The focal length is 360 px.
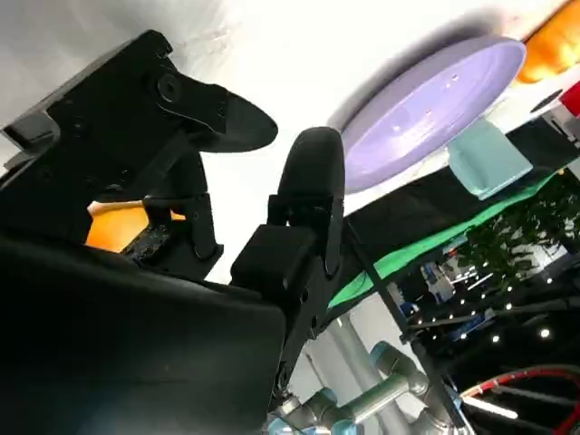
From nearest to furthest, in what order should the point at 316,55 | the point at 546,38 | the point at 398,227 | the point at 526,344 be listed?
the point at 316,55 < the point at 546,38 < the point at 398,227 < the point at 526,344

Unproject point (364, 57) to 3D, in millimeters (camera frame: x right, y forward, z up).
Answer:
(47, 221, 103)

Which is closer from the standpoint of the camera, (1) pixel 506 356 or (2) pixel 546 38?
(2) pixel 546 38

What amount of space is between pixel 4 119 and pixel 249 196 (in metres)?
0.203

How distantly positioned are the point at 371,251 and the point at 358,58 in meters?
0.773

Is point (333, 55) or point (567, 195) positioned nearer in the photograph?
point (333, 55)

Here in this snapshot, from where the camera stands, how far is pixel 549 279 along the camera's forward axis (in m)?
4.641

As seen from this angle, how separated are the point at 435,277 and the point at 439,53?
5.123 meters

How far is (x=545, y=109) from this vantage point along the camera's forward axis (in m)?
0.692

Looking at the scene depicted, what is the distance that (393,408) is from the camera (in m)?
1.612

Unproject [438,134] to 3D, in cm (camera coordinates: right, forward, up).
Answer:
(16.6, 39.7, 9.7)

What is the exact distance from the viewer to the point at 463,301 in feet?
16.620

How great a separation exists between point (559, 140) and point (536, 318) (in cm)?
475.8

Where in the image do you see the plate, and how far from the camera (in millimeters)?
[435, 109], 350 millimeters

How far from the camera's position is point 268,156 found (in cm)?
27.4

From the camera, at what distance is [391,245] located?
37.62 inches

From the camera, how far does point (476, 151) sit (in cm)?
47.7

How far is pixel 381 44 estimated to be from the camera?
0.716 feet
